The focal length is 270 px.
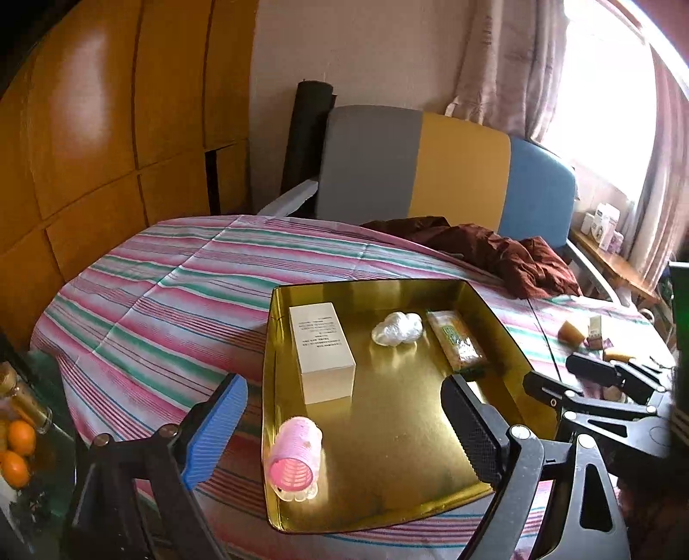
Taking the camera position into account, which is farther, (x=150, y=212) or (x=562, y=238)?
(x=562, y=238)

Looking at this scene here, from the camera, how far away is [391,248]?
1.750 feet

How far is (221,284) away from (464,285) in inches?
15.05

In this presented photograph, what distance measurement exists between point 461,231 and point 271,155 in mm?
1162

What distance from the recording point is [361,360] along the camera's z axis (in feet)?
1.002

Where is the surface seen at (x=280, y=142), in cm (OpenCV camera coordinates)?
(-33.1, -84.5, 119.1)

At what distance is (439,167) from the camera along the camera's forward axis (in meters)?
0.872

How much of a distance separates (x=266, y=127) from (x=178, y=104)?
587mm

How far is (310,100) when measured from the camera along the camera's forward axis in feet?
2.987

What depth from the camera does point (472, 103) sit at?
0.831 metres

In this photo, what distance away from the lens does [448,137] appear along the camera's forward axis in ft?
2.696

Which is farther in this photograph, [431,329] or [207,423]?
[431,329]

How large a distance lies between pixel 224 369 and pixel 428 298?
29.3 cm

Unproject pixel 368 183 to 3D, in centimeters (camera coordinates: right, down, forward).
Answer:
(9.9, -46.4, 96.4)

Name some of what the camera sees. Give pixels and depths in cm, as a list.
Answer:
- pink hair roller (294, 456): 14.9 cm
- white box (321, 345): 25.2 cm
- gold tray (269, 345): 26.3 cm
- snack packet (456, 340): 30.5 cm

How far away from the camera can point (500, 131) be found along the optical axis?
849 millimetres

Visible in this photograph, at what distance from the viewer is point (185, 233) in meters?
0.564

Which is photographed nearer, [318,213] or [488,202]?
[488,202]
